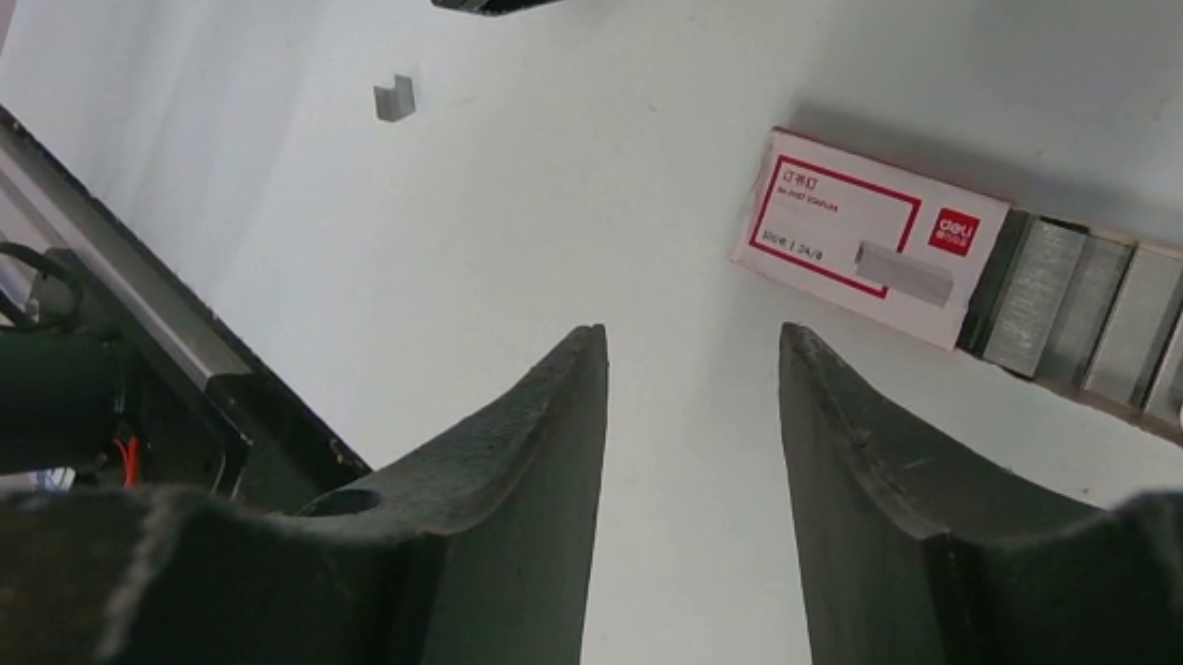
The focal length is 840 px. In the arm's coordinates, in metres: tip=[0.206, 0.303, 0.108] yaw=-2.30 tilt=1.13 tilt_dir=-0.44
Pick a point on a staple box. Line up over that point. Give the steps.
Staple box: pixel (1010, 292)
Where the gripper would land: (862, 357)
Error right in the image ≈ 0.040 m
Error up in the image ≈ 0.014 m
Image right, in the arm's axes = (cos(yaw), sin(yaw)) = (cos(-2.30), sin(-2.30)) = (-0.666, -0.746)
Image up, in the arm's axes = (-sin(yaw), cos(yaw)) = (0.746, -0.666)
Move = error right * image right + error up * image up = 0.040 * (-0.666, -0.746) + 0.014 * (0.746, -0.666) = (-0.016, -0.039) m
Target = tip + move = (0.206, 0.303) + (-0.016, -0.039) = (0.190, 0.264) m
Length of the move = sqrt((-0.016)^2 + (-0.039)^2) = 0.042 m
Lined up before the move (within 0.02 m)? 0.042 >= 0.02, so no
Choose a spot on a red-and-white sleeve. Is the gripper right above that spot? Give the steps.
Red-and-white sleeve: pixel (849, 228)
Where the gripper would land: (862, 357)
Error right in the image ≈ 0.002 m
Error up in the image ≈ 0.032 m
Image right, in the arm's axes = (cos(yaw), sin(yaw)) = (cos(-2.30), sin(-2.30)) = (-0.666, -0.746)
Image up, in the arm's axes = (-sin(yaw), cos(yaw)) = (0.746, -0.666)
Move = error right * image right + error up * image up = 0.002 * (-0.666, -0.746) + 0.032 * (0.746, -0.666) = (0.023, -0.023) m
Target = tip + move = (0.206, 0.303) + (0.023, -0.023) = (0.229, 0.280) m
Length of the move = sqrt(0.023^2 + (-0.023)^2) = 0.033 m
Lined up (within 0.02 m)? 0.033 >= 0.02, so no
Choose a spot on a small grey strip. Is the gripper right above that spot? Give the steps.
Small grey strip: pixel (902, 271)
Where the gripper would land: (862, 357)
Error right in the image ≈ 0.015 m
Error up in the image ≈ 0.020 m
Image right, in the arm's axes = (cos(yaw), sin(yaw)) = (cos(-2.30), sin(-2.30)) = (-0.666, -0.746)
Image up, in the arm's axes = (-sin(yaw), cos(yaw)) = (0.746, -0.666)
Move = error right * image right + error up * image up = 0.015 * (-0.666, -0.746) + 0.020 * (0.746, -0.666) = (0.005, -0.025) m
Target = tip + move = (0.206, 0.303) + (0.005, -0.025) = (0.211, 0.278) m
Length of the move = sqrt(0.005^2 + (-0.025)^2) = 0.025 m
Lined up (within 0.02 m)? 0.025 >= 0.02, so no
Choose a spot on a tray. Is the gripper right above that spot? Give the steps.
Tray: pixel (1117, 320)
Where the gripper would land: (862, 357)
Error right in the image ≈ 0.061 m
Error up in the image ≈ 0.006 m
Image right, in the arm's axes = (cos(yaw), sin(yaw)) = (cos(-2.30), sin(-2.30)) = (-0.666, -0.746)
Image up, in the arm's axes = (-sin(yaw), cos(yaw)) = (0.746, -0.666)
Move = error right * image right + error up * image up = 0.061 * (-0.666, -0.746) + 0.006 * (0.746, -0.666) = (-0.036, -0.050) m
Target = tip + move = (0.206, 0.303) + (-0.036, -0.050) = (0.170, 0.253) m
Length of the move = sqrt((-0.036)^2 + (-0.050)^2) = 0.062 m
Lined up (within 0.02 m)? 0.062 >= 0.02, so no
